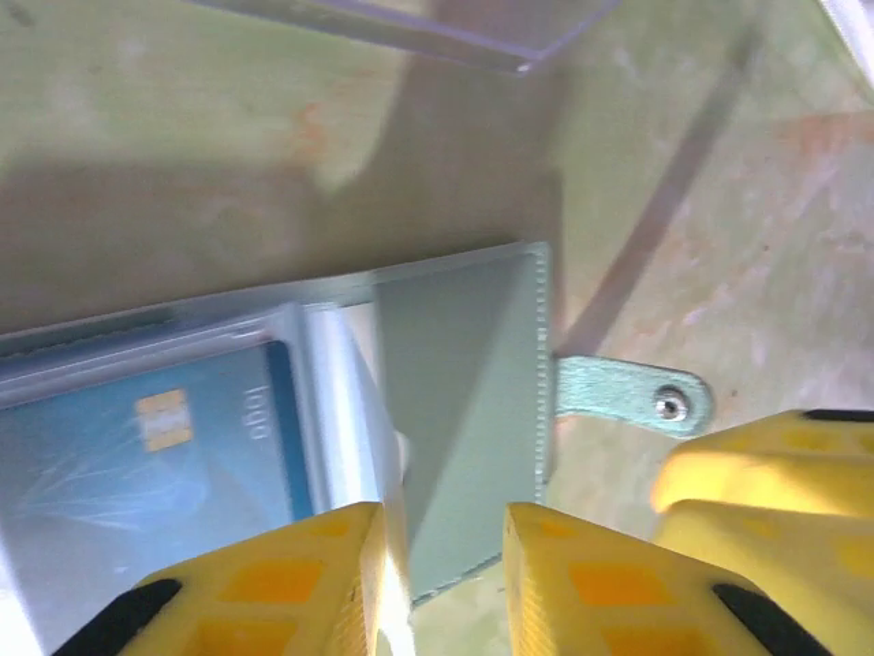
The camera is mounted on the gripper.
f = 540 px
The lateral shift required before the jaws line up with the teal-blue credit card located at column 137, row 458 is 0.057 meters to the left.
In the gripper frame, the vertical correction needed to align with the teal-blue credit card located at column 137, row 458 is 0.003 meters up.
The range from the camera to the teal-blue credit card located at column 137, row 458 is 0.099 meters.
